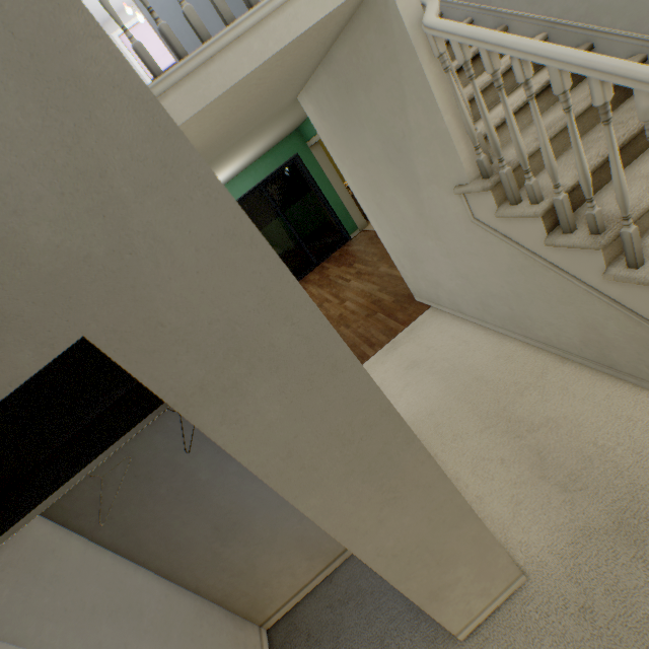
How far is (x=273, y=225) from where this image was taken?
2039 cm

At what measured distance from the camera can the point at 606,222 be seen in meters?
1.55

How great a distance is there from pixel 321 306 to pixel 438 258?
2981mm

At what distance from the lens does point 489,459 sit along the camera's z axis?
2.12 metres

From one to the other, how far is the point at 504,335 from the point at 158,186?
114 inches

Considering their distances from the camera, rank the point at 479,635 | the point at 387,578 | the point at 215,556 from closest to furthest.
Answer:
the point at 387,578 < the point at 479,635 < the point at 215,556

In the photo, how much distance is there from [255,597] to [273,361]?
2018 millimetres

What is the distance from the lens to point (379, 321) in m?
4.17

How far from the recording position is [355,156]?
9.36 feet

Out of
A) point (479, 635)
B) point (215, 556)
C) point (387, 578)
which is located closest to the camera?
point (387, 578)

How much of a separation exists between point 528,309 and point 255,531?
231 cm

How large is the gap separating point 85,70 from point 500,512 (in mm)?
2465

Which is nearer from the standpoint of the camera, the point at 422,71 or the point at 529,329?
the point at 422,71

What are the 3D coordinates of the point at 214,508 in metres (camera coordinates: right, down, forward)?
(-0.59, 0.99, 1.74)

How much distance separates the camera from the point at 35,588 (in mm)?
1265

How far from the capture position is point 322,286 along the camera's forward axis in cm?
637

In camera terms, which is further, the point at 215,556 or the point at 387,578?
the point at 215,556

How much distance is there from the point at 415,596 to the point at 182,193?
170cm

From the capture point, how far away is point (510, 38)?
1.29m

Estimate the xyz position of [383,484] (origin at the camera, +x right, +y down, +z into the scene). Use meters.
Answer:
(0.20, 0.54, 1.10)

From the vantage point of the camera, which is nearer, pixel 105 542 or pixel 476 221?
pixel 105 542

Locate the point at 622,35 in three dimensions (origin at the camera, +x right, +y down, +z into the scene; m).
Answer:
(1.75, -1.69, 1.91)

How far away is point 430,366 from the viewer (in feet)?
10.0
